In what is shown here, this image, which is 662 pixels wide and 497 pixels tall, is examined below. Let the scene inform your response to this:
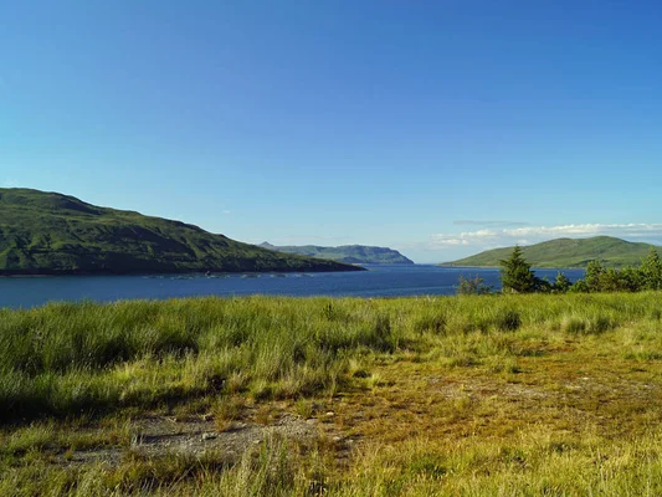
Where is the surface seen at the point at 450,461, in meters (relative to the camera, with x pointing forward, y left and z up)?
(3.62, -1.13, -2.03)

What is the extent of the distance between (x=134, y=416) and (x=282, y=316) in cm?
595

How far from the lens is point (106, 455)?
12.8 feet

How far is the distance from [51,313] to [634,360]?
13560 mm

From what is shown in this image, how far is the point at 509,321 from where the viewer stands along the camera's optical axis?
12.8 metres

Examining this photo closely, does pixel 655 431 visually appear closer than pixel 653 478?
No

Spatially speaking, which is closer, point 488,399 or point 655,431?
point 655,431

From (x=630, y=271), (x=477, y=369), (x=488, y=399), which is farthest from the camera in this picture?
(x=630, y=271)

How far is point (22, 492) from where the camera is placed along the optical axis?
2.96 metres

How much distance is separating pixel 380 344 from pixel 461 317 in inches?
143

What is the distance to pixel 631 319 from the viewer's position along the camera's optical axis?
1262cm

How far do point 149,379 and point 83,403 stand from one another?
1.10 m

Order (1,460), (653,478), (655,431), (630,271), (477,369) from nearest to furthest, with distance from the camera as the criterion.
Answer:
(653,478) → (1,460) → (655,431) → (477,369) → (630,271)

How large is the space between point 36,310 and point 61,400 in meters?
6.55

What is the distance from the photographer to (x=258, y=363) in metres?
7.07

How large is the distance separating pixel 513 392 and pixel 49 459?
6.36 meters

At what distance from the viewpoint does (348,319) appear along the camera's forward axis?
1173 centimetres

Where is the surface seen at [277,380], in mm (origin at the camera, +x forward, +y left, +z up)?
(6799, 960, -2383)

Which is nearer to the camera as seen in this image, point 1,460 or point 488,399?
point 1,460

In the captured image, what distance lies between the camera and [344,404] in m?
5.78

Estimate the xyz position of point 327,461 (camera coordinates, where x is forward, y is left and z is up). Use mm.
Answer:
(3795, 39, -2136)

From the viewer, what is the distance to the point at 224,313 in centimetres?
1082

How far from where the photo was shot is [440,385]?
6701mm
